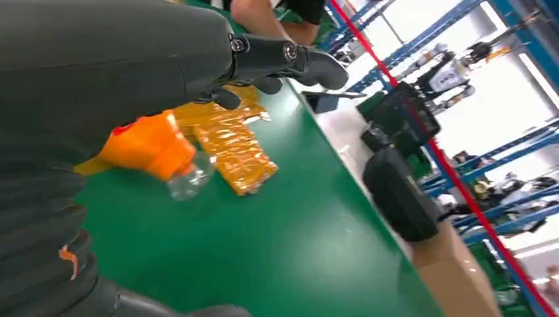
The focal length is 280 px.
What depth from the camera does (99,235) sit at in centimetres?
24.9

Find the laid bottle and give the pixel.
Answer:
[151,145]

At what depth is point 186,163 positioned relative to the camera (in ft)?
1.058

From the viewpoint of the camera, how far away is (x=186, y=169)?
32.3cm
